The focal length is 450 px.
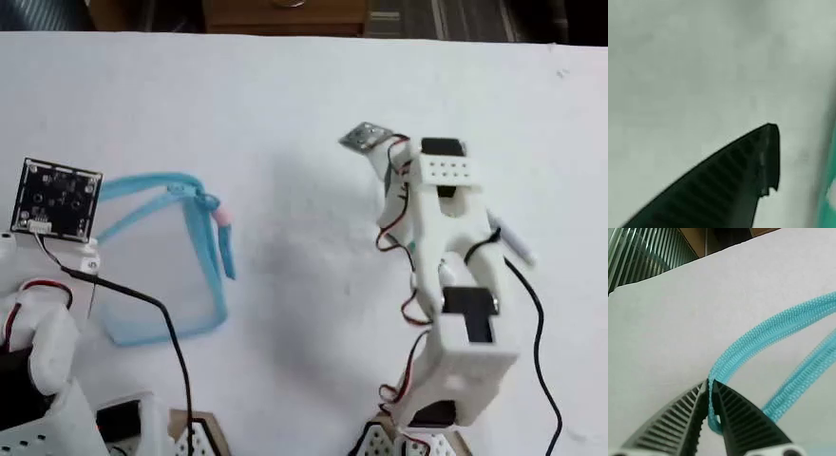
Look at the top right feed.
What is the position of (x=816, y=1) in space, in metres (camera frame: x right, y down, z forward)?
(0.029, -0.035, 0.137)

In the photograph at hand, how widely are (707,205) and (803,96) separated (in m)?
0.064

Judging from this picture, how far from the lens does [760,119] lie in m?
0.161

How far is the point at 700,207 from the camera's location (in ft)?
0.339

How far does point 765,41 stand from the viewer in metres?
0.147

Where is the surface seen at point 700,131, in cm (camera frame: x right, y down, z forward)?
(-0.7, 0.6, 16.9)

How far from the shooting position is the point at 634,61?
0.529ft

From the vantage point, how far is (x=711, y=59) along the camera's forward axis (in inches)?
6.08

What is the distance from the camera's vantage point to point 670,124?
0.560 ft

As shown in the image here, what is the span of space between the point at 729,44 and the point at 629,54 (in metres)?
0.035

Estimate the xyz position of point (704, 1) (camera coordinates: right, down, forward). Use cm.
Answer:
(-0.6, -3.6, 14.5)

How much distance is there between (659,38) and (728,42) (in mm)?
23

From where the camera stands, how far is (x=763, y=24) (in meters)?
0.144

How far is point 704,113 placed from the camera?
0.165 meters

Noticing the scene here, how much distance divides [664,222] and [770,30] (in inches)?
2.84

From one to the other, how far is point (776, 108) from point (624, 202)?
7.6cm

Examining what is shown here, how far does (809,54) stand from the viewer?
146mm

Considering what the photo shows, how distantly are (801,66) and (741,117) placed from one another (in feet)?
0.097
